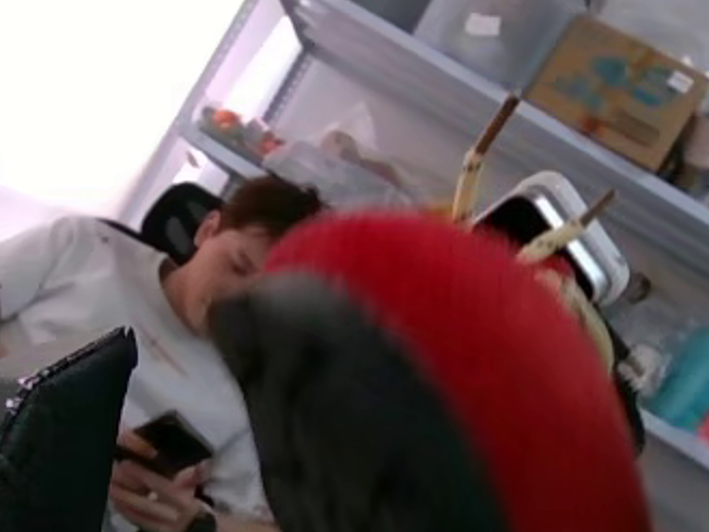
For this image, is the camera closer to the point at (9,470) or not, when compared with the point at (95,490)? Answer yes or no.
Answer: yes
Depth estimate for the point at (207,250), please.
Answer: roughly 1005 millimeters
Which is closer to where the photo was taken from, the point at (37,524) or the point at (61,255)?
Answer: the point at (37,524)
